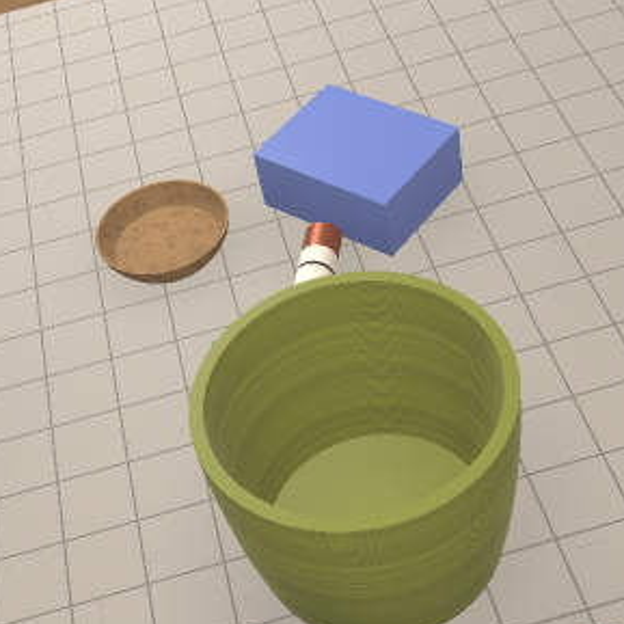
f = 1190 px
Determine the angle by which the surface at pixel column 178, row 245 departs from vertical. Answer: 90 degrees
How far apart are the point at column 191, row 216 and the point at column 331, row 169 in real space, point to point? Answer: 0.07 m
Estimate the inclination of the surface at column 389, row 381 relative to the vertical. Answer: 6 degrees
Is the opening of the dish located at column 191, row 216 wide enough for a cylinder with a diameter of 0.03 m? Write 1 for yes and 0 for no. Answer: 1
